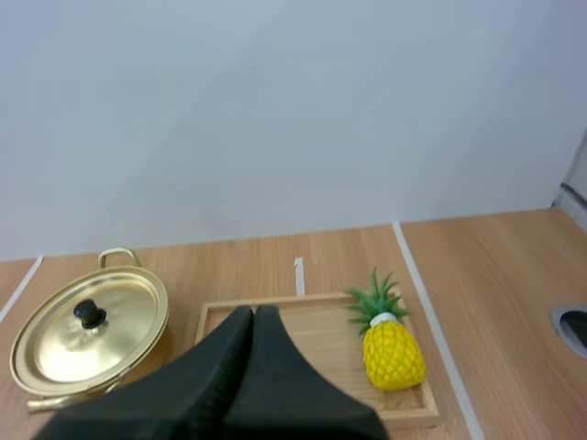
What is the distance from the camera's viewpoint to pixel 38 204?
1.787 ft

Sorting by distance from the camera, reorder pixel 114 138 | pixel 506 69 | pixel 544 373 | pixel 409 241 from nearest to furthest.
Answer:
pixel 544 373, pixel 506 69, pixel 114 138, pixel 409 241

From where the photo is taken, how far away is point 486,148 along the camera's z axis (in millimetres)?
503

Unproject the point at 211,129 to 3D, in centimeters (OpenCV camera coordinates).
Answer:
(-11.2, -12.5, 47.1)

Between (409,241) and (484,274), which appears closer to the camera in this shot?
(484,274)

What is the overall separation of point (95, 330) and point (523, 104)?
597mm

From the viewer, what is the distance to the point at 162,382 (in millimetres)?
63

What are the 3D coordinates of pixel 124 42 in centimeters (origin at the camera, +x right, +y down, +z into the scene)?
(-19.4, -20.5, 39.7)

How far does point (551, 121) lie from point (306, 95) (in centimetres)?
33.8

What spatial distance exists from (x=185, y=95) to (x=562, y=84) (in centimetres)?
47.7

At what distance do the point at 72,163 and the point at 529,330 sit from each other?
0.634 meters

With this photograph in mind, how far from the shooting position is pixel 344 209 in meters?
0.566

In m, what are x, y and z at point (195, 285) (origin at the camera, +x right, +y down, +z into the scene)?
(-0.150, 0.093, 0.532)

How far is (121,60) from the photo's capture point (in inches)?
16.10

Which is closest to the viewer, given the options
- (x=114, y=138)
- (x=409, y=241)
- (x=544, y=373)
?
(x=544, y=373)

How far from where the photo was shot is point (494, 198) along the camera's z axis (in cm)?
56.2

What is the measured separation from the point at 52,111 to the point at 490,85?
0.555 m

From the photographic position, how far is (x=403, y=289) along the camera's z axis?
484mm

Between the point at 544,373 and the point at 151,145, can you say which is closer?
the point at 544,373

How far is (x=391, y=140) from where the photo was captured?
490 millimetres

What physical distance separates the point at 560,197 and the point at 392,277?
12.39 inches

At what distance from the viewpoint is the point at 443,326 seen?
43.2 cm

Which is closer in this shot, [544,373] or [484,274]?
[544,373]
